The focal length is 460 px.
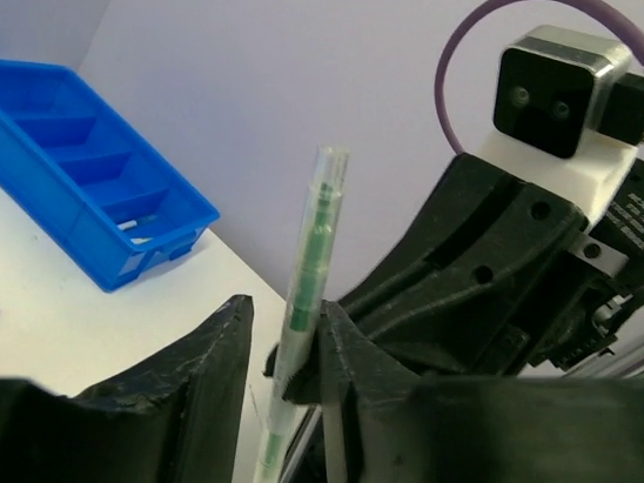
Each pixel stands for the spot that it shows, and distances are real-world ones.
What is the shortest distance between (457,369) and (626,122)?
11.4 centimetres

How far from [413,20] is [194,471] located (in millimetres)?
703

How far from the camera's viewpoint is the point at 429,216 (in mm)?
190

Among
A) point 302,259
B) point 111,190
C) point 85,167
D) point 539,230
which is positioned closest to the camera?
point 302,259

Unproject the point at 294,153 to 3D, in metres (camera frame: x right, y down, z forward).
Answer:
(-0.046, -0.145, 0.768)

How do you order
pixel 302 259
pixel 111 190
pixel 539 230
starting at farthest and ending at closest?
pixel 111 190, pixel 539 230, pixel 302 259

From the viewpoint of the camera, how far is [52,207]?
0.538 metres

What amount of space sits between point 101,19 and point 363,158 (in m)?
0.524

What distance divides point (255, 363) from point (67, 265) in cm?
27.4

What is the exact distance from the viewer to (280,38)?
72.3cm

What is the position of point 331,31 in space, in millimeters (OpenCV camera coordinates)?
(14, -314, 699)

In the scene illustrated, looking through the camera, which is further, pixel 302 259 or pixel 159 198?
pixel 159 198

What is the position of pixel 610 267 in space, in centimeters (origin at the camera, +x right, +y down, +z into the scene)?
(10.8, 1.0, 17.6)

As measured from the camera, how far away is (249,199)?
814 millimetres

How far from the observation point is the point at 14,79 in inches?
24.74

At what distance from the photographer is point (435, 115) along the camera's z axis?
2.269 feet

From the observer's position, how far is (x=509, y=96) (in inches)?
7.88

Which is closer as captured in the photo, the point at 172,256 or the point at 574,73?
the point at 574,73

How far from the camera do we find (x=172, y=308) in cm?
60.6

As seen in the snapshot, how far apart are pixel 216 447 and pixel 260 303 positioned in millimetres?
661

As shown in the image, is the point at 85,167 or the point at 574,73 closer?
the point at 574,73

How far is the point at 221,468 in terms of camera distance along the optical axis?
99 millimetres

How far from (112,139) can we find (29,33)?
209 mm
